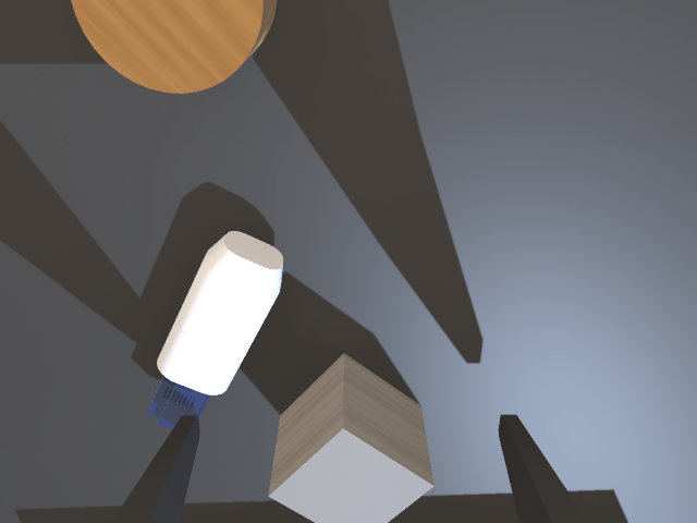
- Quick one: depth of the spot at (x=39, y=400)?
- About 15.4 cm
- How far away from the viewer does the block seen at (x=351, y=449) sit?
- About 12.7 cm
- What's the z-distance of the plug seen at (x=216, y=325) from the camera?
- About 12.7 cm
